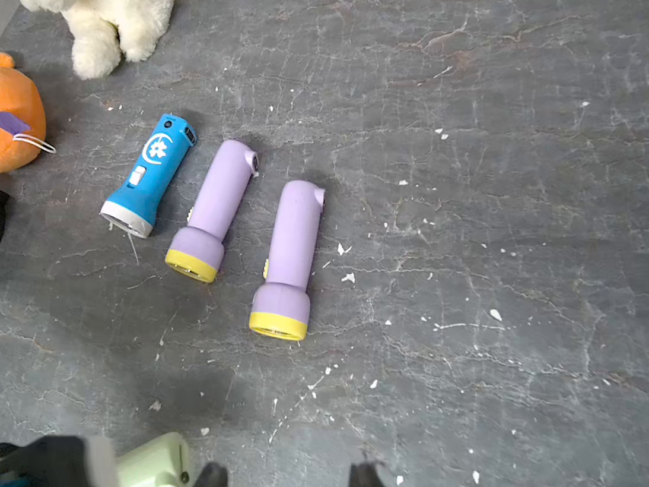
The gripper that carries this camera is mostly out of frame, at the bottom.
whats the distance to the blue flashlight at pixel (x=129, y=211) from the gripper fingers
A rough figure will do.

0.32 meters

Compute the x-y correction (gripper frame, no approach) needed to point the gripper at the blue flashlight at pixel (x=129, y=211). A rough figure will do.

left 0.15 meters / down 0.04 meters

